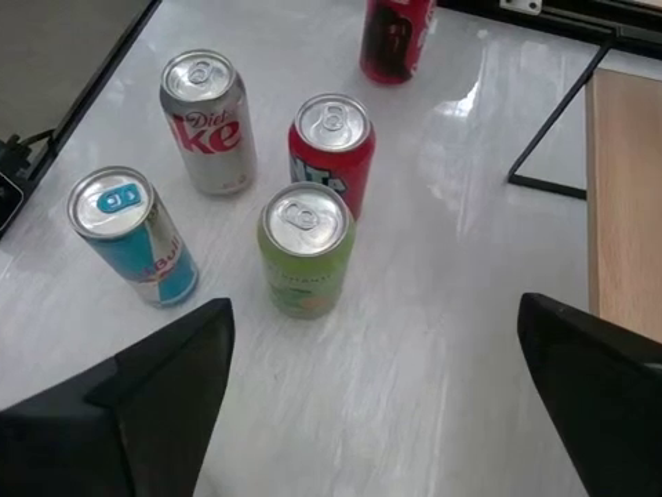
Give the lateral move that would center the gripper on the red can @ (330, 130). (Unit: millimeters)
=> left: 15 mm
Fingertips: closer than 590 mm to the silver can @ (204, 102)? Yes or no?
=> yes
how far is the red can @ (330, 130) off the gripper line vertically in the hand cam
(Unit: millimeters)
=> up: 23 mm
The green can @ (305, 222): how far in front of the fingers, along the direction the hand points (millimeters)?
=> approximately 180 mm
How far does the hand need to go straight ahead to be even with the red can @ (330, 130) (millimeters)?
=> approximately 232 mm
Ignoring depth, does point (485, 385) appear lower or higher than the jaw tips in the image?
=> lower
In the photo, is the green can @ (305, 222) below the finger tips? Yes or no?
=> no
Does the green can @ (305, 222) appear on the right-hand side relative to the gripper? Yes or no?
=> no
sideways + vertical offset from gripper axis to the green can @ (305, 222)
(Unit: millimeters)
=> left: 31 mm, down: 30 mm
